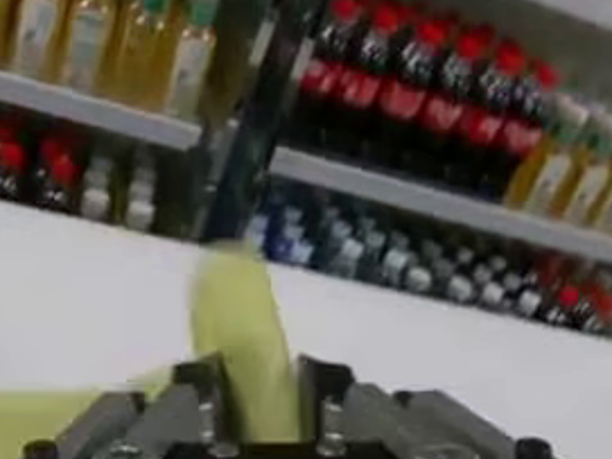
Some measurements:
distance from camera to the spot at (552, 306)?
Answer:
I'd say 1.37 m.
distance from camera to the spot at (98, 152)?
Answer:
I'd say 1.21 m.
distance from camera to the spot at (558, 53)?
Answer:
I'd say 1.51 m.
distance from camera to the spot at (473, 349)?
Answer:
I'd say 0.61 m.
distance from camera to the spot at (543, 256)?
Answer:
I'd say 1.49 m.
distance from camera to the spot at (71, 236)?
Answer:
I'd say 0.51 m.
